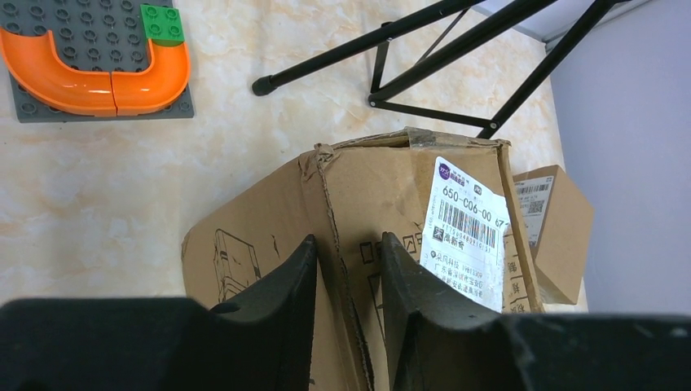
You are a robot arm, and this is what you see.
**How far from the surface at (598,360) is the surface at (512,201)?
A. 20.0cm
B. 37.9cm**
A.

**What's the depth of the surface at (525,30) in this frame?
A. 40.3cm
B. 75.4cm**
B.

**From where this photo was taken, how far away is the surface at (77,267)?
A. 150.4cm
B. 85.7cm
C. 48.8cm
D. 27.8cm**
D.

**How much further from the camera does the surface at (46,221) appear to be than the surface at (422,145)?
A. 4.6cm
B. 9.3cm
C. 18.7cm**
B.

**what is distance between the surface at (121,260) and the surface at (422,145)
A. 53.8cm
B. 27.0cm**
B.

